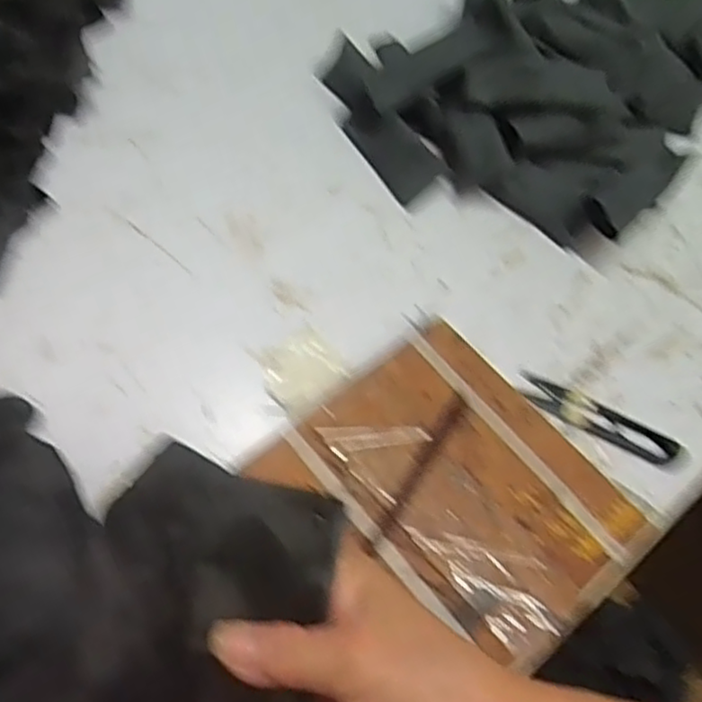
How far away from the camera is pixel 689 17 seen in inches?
24.44

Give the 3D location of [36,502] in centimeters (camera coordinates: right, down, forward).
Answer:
(-17.4, 8.3, 36.7)

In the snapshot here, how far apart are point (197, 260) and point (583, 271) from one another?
0.928 feet

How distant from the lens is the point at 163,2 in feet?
2.032

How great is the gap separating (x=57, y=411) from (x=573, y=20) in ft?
1.570

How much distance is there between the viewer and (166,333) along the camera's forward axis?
0.463 m

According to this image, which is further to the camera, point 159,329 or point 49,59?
point 49,59

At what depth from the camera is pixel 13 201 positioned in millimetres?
472

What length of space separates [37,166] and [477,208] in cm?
34.4

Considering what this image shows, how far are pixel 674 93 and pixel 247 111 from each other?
34.9cm

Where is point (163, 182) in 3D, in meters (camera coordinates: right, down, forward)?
(-0.147, -0.132, 0.518)

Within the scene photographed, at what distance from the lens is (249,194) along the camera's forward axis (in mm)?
528

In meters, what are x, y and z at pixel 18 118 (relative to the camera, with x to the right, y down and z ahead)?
(-0.252, -0.177, 0.487)

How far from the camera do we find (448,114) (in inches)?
21.59

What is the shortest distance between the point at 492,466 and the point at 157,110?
0.380 m

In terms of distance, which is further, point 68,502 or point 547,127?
point 547,127

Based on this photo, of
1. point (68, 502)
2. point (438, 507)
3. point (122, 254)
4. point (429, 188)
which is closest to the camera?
point (68, 502)

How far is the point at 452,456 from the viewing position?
44.3cm

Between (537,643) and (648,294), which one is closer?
(537,643)

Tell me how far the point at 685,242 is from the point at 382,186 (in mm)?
230

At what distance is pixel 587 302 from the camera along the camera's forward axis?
0.525 meters

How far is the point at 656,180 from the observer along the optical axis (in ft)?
1.815

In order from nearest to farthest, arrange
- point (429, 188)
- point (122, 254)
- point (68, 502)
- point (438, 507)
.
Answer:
point (68, 502) → point (438, 507) → point (122, 254) → point (429, 188)
